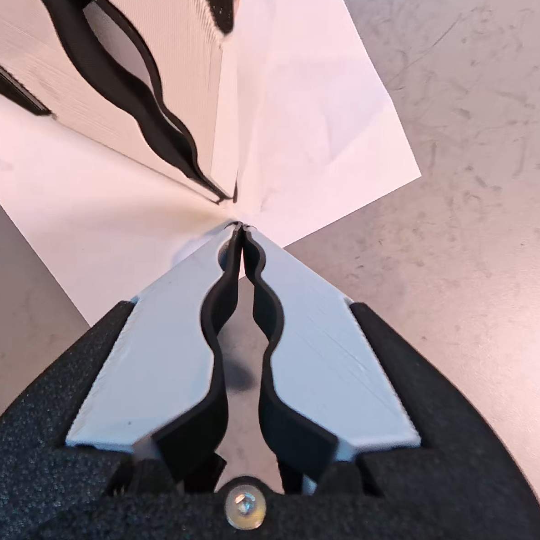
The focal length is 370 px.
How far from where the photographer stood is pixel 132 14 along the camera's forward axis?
84mm

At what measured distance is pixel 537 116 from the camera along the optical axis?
0.497ft

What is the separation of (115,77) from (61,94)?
16 millimetres

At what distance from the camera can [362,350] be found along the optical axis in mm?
84

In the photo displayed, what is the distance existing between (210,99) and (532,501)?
111 mm

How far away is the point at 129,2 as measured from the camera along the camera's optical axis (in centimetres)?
8.2

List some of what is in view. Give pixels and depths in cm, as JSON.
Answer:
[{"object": "paper", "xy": [304, 99], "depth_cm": 15.0}, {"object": "worktop", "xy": [517, 260], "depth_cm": 15.6}]

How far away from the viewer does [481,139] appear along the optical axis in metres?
0.15

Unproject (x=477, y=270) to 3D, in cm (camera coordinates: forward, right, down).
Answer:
(15.6, 8.4, 0.0)

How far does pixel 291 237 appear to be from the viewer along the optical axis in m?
0.15

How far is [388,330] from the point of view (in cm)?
9.1

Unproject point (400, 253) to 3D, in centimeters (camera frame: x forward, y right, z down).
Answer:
(15.5, 5.3, -0.7)

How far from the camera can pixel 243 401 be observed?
0.522 feet
